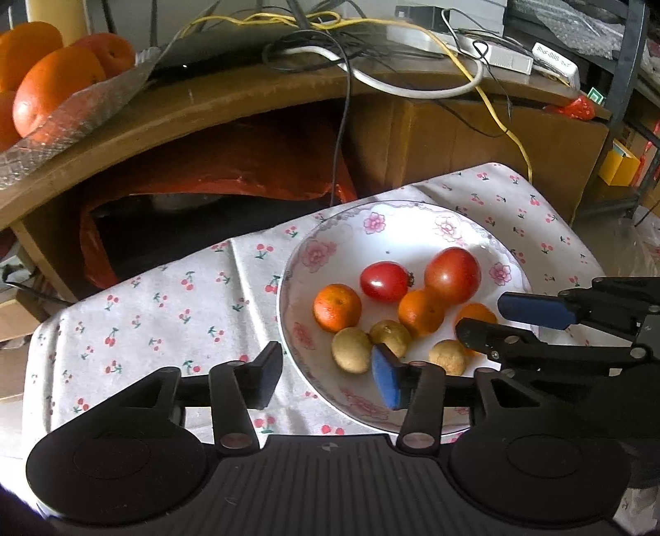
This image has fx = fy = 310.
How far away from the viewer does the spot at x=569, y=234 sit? 0.257 m from the camera.
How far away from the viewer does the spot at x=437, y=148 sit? 0.296 m from the camera.
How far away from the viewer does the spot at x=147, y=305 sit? 0.227 m from the camera.
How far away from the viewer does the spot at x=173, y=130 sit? 0.183 m from the camera.
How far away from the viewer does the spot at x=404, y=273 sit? 0.205 m from the camera.
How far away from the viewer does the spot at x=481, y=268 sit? 0.222 m from the camera.
